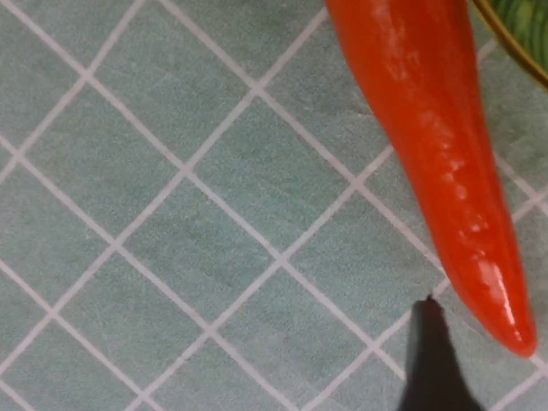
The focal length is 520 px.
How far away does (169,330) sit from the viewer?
0.214m

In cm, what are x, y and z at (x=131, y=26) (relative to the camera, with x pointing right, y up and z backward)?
(-5.3, 6.7, -19.9)

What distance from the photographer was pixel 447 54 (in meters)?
0.156

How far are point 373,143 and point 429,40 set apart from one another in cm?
4.8

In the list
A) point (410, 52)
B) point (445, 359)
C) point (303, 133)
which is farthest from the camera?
point (303, 133)

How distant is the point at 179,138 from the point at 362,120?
70mm

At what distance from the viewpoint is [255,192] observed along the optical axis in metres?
0.201

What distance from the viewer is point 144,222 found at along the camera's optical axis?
209 millimetres

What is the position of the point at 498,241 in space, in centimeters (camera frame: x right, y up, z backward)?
(7.6, -1.2, -17.3)

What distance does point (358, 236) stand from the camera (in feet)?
0.649

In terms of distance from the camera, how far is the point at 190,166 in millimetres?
203

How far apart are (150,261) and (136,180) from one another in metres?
0.033

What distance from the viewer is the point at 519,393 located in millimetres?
198

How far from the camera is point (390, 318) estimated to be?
0.659 ft

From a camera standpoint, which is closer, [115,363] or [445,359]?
[445,359]

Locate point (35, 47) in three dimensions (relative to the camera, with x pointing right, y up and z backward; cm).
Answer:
(-9.1, 6.0, -20.5)

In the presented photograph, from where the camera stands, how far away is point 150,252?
0.210 metres

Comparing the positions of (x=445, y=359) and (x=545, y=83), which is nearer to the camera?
(x=445, y=359)

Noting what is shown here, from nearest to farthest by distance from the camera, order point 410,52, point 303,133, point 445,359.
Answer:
point 445,359, point 410,52, point 303,133

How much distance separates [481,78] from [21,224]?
0.187 metres

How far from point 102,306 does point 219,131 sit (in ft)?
0.284

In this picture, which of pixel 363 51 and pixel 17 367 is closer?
pixel 363 51
